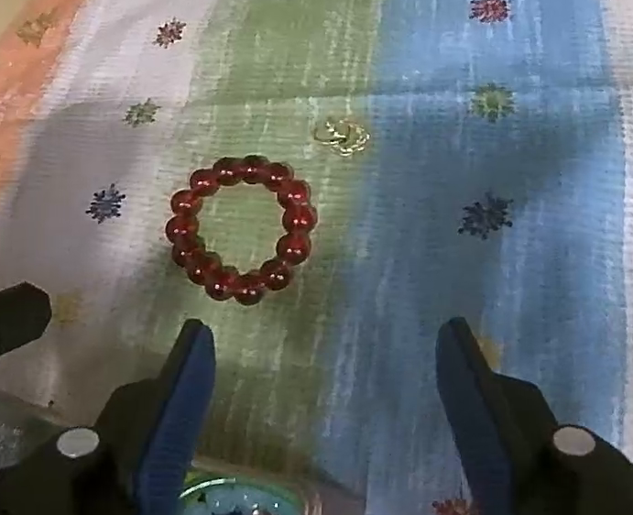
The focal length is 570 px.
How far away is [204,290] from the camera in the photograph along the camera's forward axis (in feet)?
0.81

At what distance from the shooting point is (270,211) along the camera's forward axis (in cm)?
25.0

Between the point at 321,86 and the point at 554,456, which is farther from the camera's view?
the point at 321,86

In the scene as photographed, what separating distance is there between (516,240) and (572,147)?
49 mm

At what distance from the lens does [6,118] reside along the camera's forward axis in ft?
1.10

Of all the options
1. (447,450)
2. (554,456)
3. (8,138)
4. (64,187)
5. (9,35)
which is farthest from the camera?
(9,35)

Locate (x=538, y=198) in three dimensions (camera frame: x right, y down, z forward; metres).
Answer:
(0.089, -0.023, 0.214)

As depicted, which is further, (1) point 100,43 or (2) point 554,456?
(1) point 100,43

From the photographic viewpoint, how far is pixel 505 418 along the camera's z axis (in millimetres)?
86

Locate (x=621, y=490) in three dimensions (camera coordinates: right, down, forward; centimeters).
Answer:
(4.2, 3.4, 6.6)

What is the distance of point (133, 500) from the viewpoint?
0.238 feet

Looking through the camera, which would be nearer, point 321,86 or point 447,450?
point 447,450

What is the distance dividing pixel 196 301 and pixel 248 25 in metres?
0.16

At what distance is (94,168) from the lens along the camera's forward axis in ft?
0.96

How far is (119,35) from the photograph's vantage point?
33.3 centimetres

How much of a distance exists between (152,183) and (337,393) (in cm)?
14.2

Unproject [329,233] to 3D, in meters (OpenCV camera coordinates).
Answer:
(0.005, -0.010, 0.238)

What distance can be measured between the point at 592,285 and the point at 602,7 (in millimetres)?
147

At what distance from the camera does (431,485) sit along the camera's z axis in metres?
0.19

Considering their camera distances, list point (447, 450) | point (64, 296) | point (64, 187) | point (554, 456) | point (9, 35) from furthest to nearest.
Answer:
point (9, 35), point (64, 187), point (64, 296), point (447, 450), point (554, 456)

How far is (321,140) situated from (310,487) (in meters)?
0.16

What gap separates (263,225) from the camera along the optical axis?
0.25 metres

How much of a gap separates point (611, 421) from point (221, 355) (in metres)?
0.16
